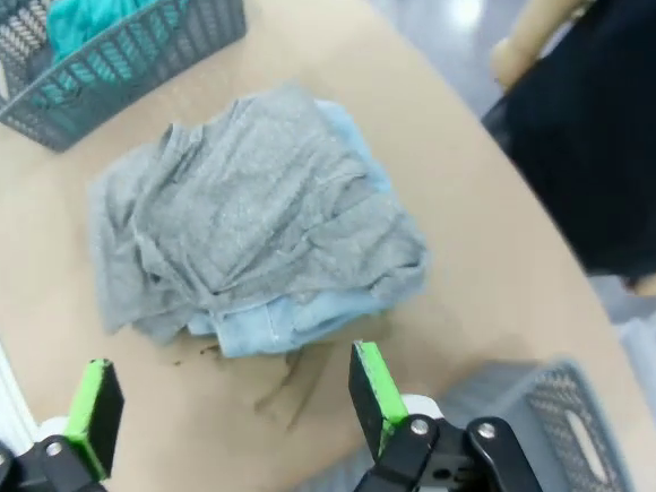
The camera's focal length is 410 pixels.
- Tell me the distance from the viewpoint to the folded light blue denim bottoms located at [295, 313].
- 0.301 m
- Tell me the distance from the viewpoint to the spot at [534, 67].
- 0.452 m
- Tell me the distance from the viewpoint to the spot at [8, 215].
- 0.411 m
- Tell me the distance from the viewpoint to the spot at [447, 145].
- 0.417 m
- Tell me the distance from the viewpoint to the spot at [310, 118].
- 0.292 m
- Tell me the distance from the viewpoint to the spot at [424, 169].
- 0.411 m
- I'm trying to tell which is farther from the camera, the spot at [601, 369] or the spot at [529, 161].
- the spot at [529, 161]
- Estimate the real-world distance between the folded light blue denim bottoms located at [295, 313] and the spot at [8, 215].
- 0.413 m
